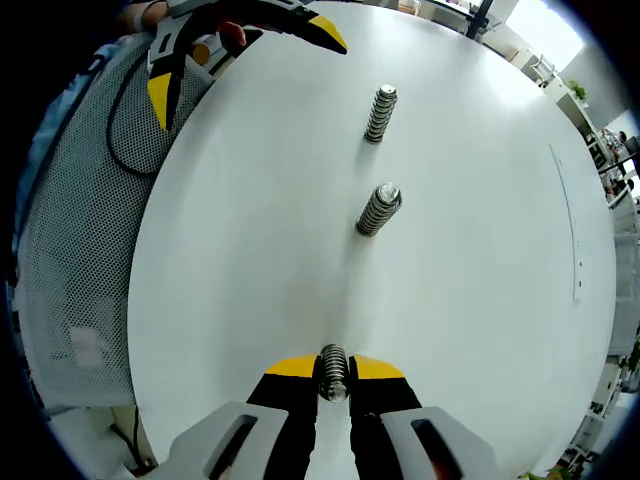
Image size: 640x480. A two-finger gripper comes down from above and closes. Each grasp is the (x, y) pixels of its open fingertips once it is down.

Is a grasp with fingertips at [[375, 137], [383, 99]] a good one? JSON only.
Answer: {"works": true}

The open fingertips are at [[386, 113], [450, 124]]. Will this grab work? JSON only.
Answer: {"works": false, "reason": "finger_hits_object"}

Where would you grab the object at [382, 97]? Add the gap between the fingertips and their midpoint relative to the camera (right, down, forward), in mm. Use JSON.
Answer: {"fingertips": [[340, 114], [416, 122]], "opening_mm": 62, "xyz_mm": [39, -108, 136]}

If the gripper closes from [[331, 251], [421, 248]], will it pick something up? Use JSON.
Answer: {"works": false, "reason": "slips"}

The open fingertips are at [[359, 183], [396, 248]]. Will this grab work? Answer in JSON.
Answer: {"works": true}

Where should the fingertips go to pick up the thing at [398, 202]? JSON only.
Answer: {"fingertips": [[350, 197], [400, 234]]}

